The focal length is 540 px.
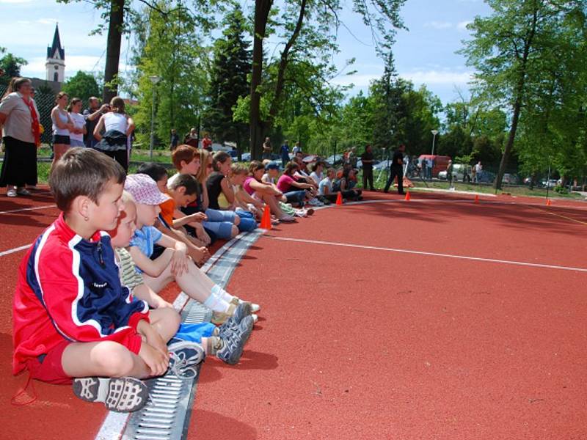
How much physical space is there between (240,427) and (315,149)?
61333mm

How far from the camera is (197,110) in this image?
49.3m

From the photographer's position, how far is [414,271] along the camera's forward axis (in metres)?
6.89

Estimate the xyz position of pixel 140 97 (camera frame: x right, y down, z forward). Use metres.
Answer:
(-13.31, -10.63, 47.41)

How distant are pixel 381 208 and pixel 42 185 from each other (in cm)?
855

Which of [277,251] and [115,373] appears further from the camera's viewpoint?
[277,251]

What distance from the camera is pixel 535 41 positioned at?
33125 millimetres

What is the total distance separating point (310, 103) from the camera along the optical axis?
26312 mm

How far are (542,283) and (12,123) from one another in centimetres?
893

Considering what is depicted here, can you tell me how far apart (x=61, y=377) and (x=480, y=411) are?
92.4 inches

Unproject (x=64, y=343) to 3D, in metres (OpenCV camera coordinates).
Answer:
(-1.18, 0.64, 2.82)

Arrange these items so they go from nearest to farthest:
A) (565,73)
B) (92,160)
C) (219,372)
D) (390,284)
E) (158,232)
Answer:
(92,160) < (219,372) < (158,232) < (390,284) < (565,73)

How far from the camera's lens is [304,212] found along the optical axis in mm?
11844

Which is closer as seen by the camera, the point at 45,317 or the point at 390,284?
the point at 45,317

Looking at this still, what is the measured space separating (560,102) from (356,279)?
33.3 metres

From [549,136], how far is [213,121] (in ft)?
109

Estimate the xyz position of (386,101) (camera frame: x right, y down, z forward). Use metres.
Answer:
(12.30, -15.70, 72.19)

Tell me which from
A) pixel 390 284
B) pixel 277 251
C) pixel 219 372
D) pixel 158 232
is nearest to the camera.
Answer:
pixel 219 372

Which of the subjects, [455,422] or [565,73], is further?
[565,73]

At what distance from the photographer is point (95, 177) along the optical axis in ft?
8.76

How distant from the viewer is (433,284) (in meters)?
6.27

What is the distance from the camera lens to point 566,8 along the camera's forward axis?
108 ft

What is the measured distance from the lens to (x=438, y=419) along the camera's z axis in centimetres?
306
